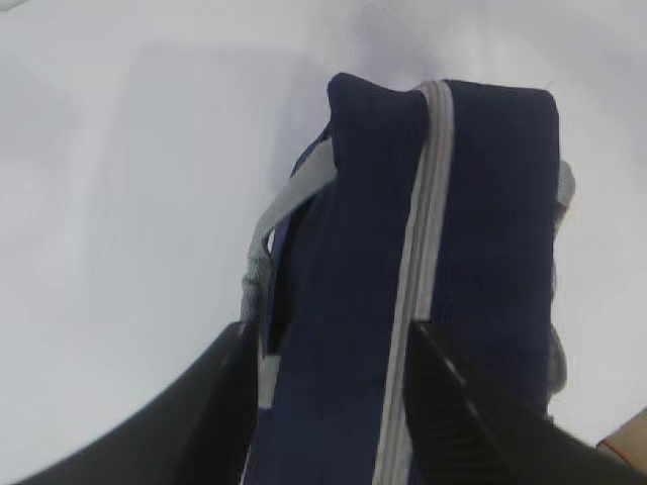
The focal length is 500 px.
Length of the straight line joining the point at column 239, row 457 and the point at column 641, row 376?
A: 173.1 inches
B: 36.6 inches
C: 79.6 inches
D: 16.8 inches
D

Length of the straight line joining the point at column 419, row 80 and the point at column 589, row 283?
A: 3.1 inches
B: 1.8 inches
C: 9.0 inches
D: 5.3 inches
C

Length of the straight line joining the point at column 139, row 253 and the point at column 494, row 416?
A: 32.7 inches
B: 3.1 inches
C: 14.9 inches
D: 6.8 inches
C

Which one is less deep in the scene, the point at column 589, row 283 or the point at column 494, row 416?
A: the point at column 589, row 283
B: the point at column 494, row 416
B

